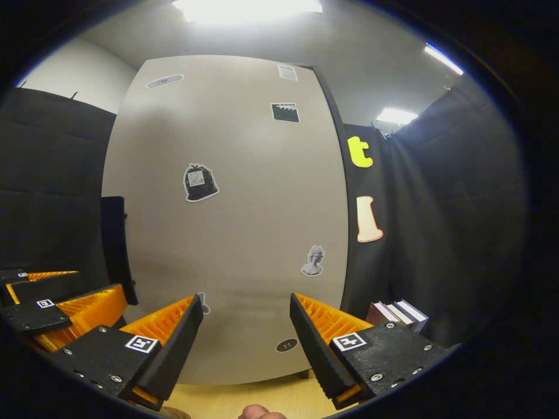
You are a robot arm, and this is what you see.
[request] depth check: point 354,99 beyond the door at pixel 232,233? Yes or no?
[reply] Yes
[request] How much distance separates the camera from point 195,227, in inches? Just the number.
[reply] 8.1
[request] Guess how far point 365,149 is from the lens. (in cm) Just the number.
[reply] 121.3
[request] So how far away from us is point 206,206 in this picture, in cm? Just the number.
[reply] 21.2
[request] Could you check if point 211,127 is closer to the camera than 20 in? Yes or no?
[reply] Yes
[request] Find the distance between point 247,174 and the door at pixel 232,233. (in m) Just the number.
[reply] 0.087
